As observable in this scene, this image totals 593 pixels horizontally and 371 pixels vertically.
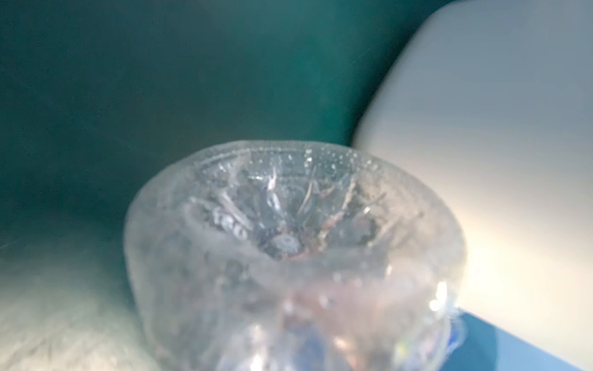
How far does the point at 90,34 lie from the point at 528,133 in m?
0.192

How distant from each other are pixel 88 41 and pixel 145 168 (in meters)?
0.047

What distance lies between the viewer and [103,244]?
11.3cm

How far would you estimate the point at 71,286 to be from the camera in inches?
4.24

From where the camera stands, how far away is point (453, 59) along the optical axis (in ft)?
0.626

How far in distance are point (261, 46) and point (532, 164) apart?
0.141 m

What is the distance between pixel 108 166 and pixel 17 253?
3.9 centimetres

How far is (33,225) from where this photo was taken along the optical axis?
0.095 meters

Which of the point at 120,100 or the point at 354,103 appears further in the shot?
the point at 354,103

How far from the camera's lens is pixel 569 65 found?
15.1 centimetres

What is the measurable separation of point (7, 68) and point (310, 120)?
5.61 inches

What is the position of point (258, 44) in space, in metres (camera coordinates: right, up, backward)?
(-0.020, 0.067, -0.146)

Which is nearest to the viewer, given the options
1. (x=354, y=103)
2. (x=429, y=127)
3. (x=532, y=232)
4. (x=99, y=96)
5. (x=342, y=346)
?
(x=342, y=346)

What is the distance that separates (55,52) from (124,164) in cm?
4.1

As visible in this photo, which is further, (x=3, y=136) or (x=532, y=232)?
(x=532, y=232)

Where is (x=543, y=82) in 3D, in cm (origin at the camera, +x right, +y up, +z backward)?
(12.5, 4.9, -15.3)

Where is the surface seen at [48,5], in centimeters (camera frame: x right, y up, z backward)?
(-7.8, 5.3, -8.7)

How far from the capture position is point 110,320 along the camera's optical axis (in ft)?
0.398

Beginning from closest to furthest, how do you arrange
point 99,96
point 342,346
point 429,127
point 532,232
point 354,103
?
point 342,346 < point 99,96 < point 532,232 < point 429,127 < point 354,103

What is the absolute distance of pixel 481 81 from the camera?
0.563 ft

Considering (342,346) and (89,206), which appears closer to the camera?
(342,346)

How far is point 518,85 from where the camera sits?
159mm

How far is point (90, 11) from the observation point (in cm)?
9.4
